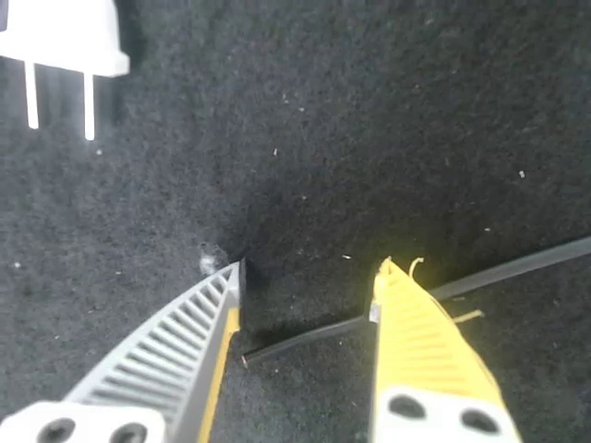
> the camera and point x=321, y=332 less than 60 mm apart? (Y/N)
N
> If I'm looking through this camera, how far away is point x=189, y=400 in millimeters?
78 mm
> Could you estimate how far point x=142, y=279 is from the camera in millimeters?
121 mm
> Estimate the camera's range to point x=506, y=15. In millimeters, please.
99 mm
> Work out how far point x=488, y=113 is from the camera's viewpoint. In millimeters, please.
107 mm
> What's the depth of point x=291, y=305 in this frame in millimeters?
125 mm
